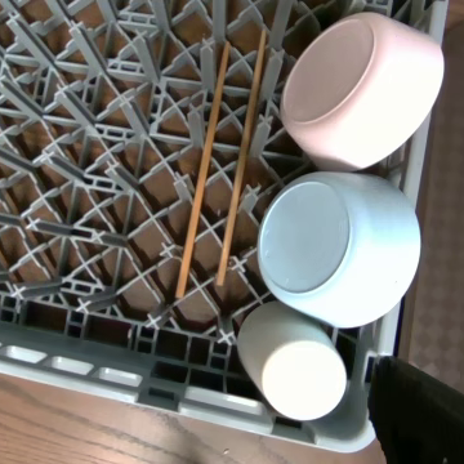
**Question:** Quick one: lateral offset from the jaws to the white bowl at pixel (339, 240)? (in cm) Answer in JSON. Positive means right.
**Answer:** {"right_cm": 10.8}

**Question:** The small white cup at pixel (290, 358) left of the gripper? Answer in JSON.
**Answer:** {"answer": false}

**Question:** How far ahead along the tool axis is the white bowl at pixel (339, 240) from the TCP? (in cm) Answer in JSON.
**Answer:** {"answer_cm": 17.2}

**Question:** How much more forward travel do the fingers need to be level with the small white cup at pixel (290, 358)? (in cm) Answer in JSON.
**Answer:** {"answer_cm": 14.5}

